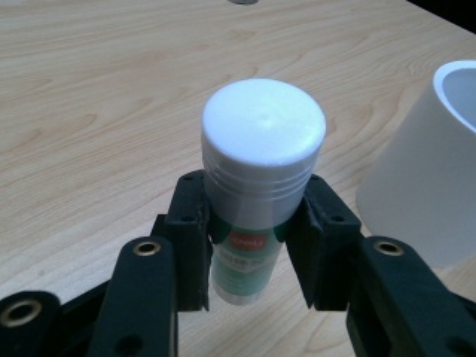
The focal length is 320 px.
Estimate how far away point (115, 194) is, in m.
0.216
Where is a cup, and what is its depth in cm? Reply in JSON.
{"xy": [444, 194], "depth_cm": 16.5}
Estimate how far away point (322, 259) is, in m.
0.077
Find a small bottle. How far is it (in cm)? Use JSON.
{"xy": [262, 115], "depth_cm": 7.5}
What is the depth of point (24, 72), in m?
0.288
